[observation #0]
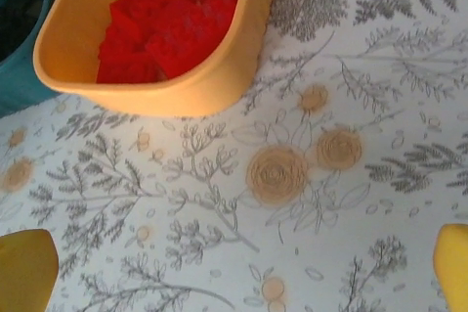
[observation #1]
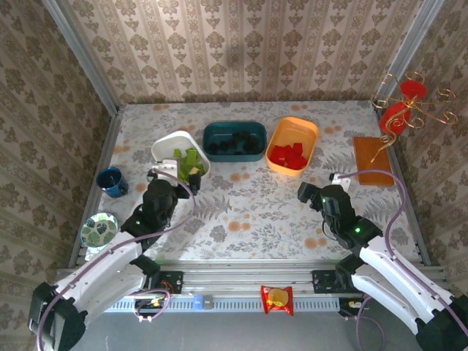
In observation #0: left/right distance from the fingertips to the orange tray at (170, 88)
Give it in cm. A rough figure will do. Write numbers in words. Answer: left by four centimetres
